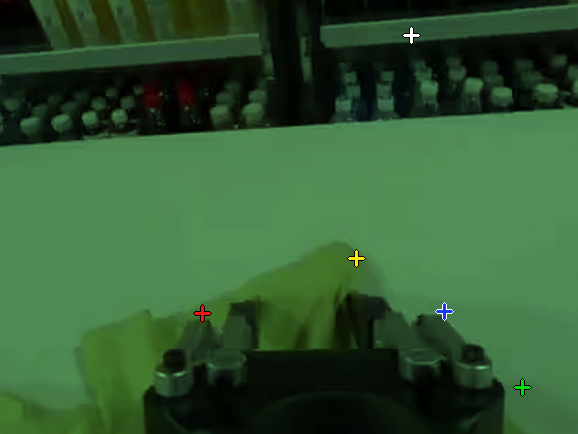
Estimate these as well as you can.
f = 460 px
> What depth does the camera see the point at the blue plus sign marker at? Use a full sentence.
The range from the camera to the point at the blue plus sign marker is 22.1 centimeters.
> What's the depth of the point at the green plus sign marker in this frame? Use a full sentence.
In camera coordinates, the point at the green plus sign marker has a depth of 18.7 centimeters.
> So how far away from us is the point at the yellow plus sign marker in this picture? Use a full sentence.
The point at the yellow plus sign marker is at a depth of 25.4 centimeters.
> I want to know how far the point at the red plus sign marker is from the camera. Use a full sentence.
Along the camera's viewing axis, the point at the red plus sign marker is 23.6 centimeters out.
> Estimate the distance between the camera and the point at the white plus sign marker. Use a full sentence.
The point at the white plus sign marker lies at roughly 78.7 centimeters from the camera.
